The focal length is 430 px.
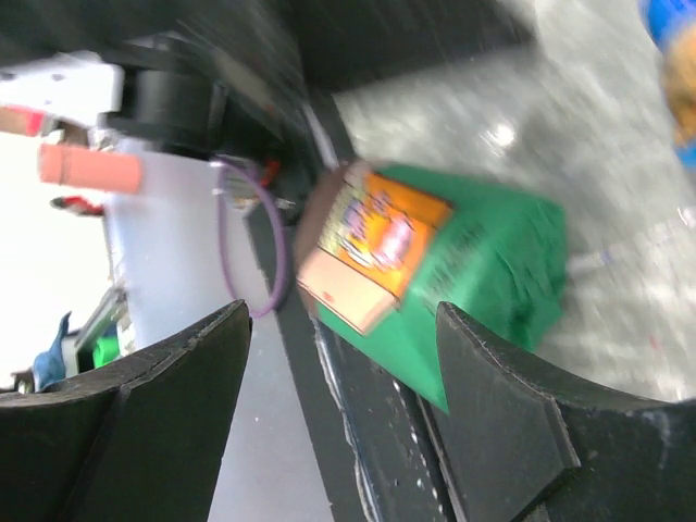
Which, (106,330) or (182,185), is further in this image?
(106,330)

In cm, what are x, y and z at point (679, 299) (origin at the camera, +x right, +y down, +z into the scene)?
(15.8, 2.0, 20.7)

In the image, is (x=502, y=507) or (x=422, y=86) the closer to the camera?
(x=502, y=507)

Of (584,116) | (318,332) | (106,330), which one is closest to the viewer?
(584,116)

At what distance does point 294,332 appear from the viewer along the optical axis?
40.7cm

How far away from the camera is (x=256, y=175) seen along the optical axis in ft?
1.444

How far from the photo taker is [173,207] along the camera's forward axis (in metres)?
0.602

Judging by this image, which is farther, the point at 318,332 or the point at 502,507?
the point at 318,332

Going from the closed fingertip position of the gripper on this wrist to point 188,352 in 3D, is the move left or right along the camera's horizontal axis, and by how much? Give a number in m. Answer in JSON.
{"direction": "left", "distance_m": 0.033}

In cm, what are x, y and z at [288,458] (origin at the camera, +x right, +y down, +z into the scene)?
(-6.5, 19.2, 40.9)

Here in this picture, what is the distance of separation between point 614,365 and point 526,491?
0.630 ft

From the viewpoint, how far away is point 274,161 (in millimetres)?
428

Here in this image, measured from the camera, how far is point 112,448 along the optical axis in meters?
0.067

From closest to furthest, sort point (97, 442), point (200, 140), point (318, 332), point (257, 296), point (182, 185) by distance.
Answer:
point (97, 442) < point (200, 140) < point (318, 332) < point (257, 296) < point (182, 185)

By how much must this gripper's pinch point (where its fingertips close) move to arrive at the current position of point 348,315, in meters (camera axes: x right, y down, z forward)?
(0.001, 0.010, 0.064)

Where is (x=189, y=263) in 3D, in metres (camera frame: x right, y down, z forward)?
(-0.220, 0.006, 0.562)

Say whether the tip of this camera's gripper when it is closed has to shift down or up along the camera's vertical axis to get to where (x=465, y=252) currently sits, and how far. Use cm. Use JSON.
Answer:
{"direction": "up", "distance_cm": 2.1}

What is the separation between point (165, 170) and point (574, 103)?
557 mm

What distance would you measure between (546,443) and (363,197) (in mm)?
158

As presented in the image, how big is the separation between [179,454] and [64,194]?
0.843 meters

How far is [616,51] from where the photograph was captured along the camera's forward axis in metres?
0.228

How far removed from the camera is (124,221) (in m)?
0.744

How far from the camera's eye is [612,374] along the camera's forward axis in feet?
0.741

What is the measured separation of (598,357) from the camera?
231mm

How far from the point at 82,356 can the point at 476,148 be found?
0.884 m

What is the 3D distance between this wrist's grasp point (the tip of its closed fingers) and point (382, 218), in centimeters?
6.5

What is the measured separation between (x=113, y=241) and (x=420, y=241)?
760 mm
